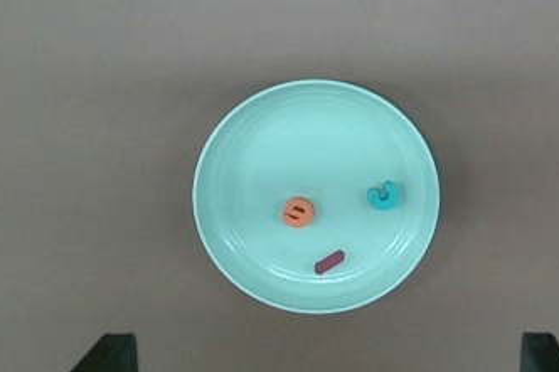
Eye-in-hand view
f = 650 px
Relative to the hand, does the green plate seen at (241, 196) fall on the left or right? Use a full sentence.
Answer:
Measured against the claw, the green plate seen at (241, 196) lies left.
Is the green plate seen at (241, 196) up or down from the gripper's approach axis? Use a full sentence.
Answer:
For pointing at the green plate seen at (241, 196), the required vertical shift in the gripper's frame is down.
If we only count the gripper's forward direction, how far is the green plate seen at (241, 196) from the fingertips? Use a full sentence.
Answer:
Moving straight along its axis, the tool tip reaches the level of the green plate seen at (241, 196) after 37.4cm.
